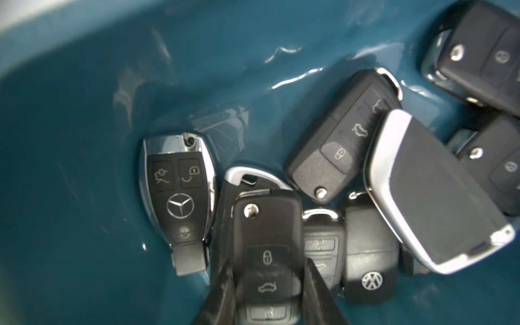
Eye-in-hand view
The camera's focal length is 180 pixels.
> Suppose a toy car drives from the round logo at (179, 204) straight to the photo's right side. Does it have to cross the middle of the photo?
yes
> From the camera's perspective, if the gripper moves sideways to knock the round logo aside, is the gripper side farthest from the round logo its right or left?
right
